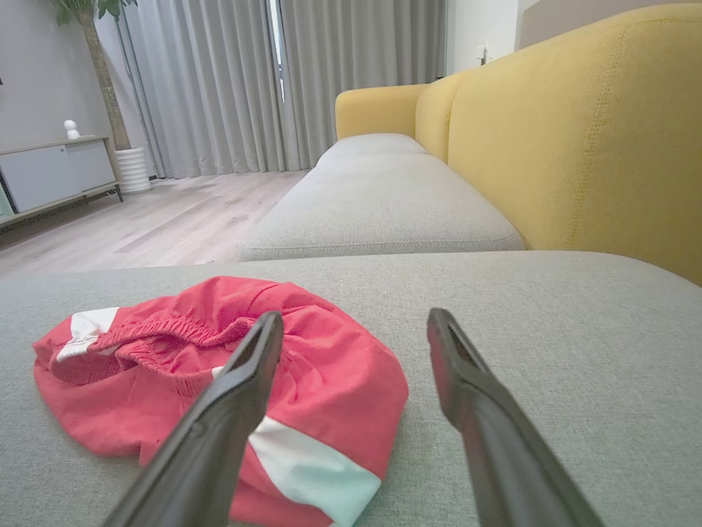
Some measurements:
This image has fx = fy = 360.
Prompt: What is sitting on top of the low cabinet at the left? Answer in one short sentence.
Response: A small white rounded object is on top of the low cabinet.

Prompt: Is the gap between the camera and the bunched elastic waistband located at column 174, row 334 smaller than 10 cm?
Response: No.

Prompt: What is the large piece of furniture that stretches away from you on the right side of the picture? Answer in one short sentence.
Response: It is a sofa with grey seats and a yellow back.

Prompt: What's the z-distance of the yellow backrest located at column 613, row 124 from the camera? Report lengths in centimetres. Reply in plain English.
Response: Relative to the camera, the yellow backrest located at column 613, row 124 sits at a depth of 53 cm.

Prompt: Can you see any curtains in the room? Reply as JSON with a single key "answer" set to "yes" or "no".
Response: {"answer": "yes"}

